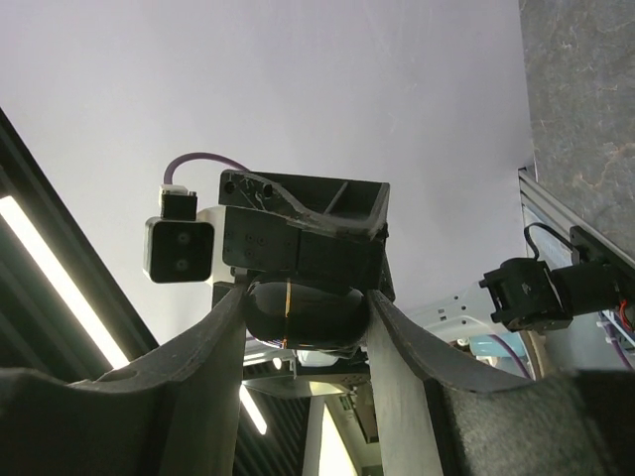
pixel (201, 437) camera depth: 73 millimetres
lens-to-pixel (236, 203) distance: 228 millimetres
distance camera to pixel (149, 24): 670 millimetres
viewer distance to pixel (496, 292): 490 millimetres
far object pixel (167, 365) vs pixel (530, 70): pixel (530, 70)
